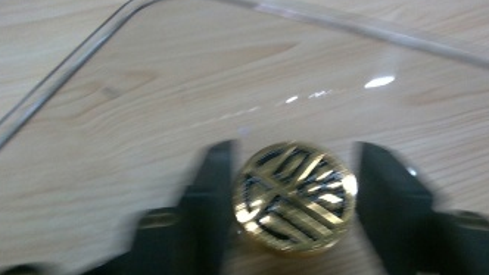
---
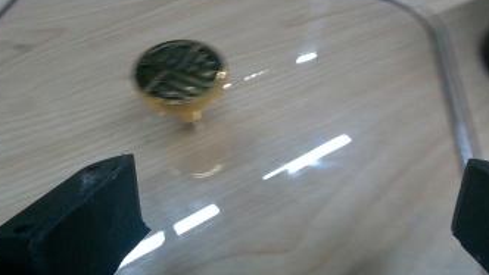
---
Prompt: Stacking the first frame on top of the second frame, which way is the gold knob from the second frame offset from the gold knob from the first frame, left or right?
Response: Left

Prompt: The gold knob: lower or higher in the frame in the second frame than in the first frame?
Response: Higher

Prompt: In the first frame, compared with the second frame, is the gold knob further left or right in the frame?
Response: Right

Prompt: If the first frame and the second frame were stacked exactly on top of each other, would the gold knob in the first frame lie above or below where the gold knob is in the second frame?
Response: Below

